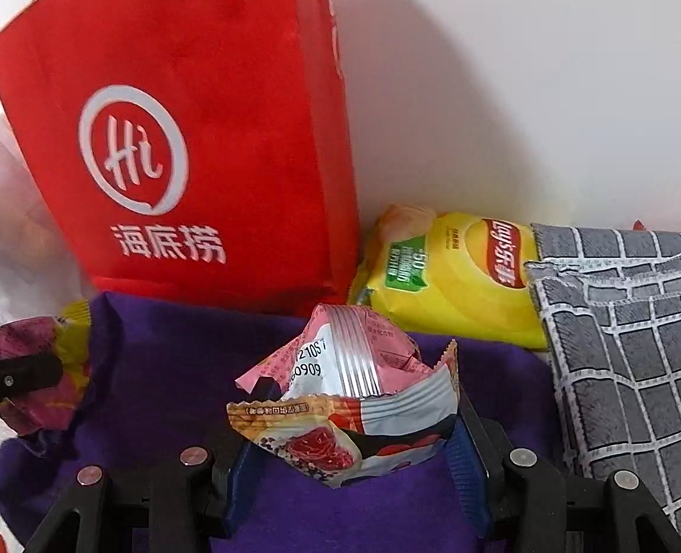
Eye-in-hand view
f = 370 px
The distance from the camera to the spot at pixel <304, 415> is 7.5 centimeters.
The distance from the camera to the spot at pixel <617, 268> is 20.7 centimeters.
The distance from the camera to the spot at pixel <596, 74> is 19.9 centimeters.
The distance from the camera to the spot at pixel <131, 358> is 25.2 centimeters.
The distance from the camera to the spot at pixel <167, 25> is 11.8 centimeters.
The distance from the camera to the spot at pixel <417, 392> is 8.1 centimeters.
